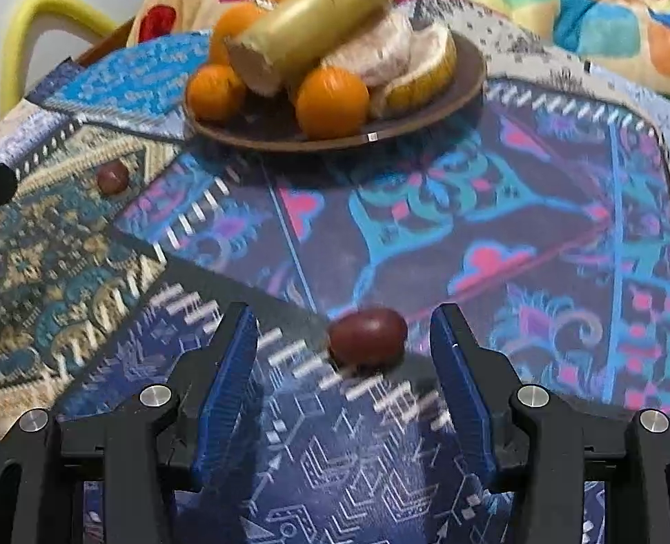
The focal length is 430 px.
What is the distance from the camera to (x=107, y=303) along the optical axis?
6.79 inches

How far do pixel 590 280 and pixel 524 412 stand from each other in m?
0.11

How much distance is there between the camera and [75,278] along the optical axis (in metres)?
0.18

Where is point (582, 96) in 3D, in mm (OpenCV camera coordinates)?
(160, -107, 223)

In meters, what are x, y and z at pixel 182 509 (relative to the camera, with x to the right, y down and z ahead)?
(-0.048, 0.079, 0.117)

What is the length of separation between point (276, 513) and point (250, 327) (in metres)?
0.06

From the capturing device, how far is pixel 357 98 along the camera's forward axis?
7.19 inches

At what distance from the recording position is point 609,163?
0.19 metres

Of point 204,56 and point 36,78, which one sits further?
point 36,78

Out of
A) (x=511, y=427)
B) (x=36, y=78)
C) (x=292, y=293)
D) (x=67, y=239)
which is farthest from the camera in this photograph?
(x=36, y=78)

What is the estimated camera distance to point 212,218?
199 millimetres

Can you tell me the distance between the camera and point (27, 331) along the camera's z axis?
16.2 centimetres

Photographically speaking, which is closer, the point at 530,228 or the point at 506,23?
the point at 530,228

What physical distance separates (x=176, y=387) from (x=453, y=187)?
15.6 cm

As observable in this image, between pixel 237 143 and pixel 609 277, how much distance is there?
0.18 m

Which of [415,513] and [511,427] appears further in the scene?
[415,513]

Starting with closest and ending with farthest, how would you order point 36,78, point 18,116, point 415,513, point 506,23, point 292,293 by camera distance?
point 415,513 → point 292,293 → point 506,23 → point 18,116 → point 36,78

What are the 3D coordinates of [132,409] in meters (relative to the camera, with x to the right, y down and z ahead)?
(-0.039, 0.028, 0.074)

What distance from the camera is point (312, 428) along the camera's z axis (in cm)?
13.5

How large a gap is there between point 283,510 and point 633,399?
0.409ft

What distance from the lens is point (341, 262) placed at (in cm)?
17.5

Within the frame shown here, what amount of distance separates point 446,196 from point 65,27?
1425mm

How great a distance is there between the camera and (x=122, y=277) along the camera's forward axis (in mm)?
181
